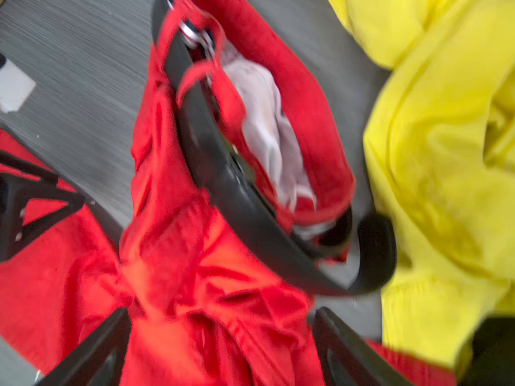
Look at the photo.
What is the lateral distance, with direction, from the gripper tips to the yellow trousers at [447, 166]?
A: 20.2cm right
B: 20.2cm left
Answer: A
The yellow trousers at [447, 166] — how far ahead of the fingertips along the approach axis?
A: 3.6cm
B: 1.9cm
C: 12.8cm
D: 6.7cm
Answer: C
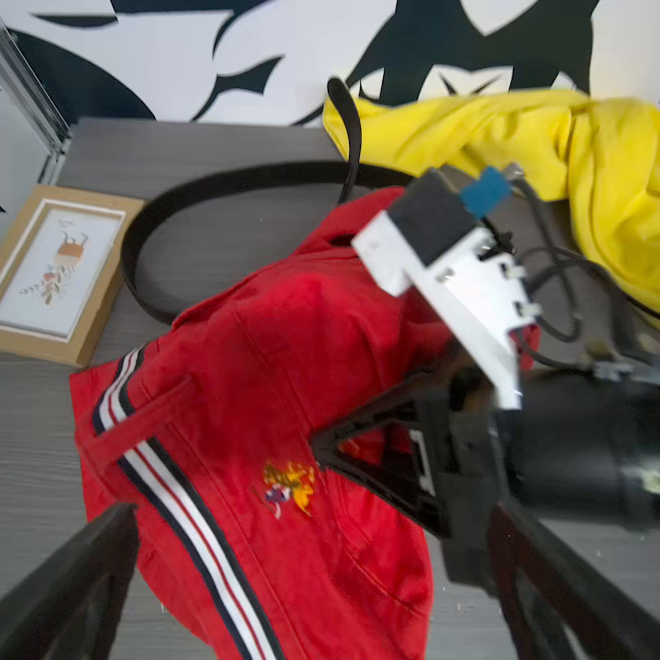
What is the lateral distance, with direction, from the gripper tips to the belt at [139, 232]?
A: 19.9cm right
B: 19.9cm left
Answer: B
The belt at [139, 232] — how far ahead of the fingertips along the approach axis?
A: 16.5cm
B: 37.9cm
C: 25.0cm
Answer: B
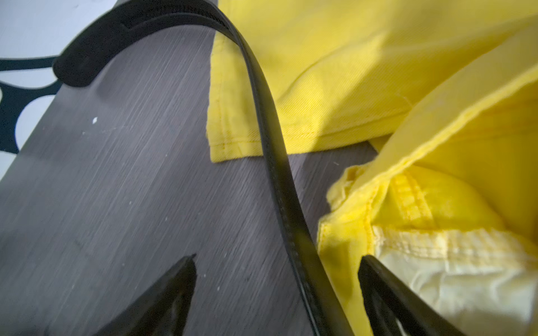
What is the lateral distance, with direction, from the gripper tips to the yellow waistband at [407, 203]?
A: 7.1cm right
B: 7.1cm left
Answer: A
The yellow waistband at [407, 203] — how far ahead of the fingertips along the approach axis?
A: 1.8cm
B: 3.1cm
Answer: A
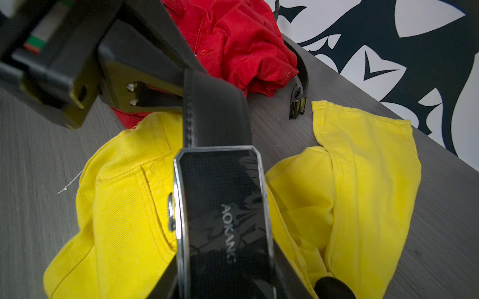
What is the lateral distance, with direction, from the gripper tips to the belt at [215, 116] (cm)?
Answer: 0.9cm left
The belt at [215, 116] — how far ahead of the fingertips along the approach axis?
A: 2.8cm
B: 1.7cm
C: 4.8cm
Answer: B
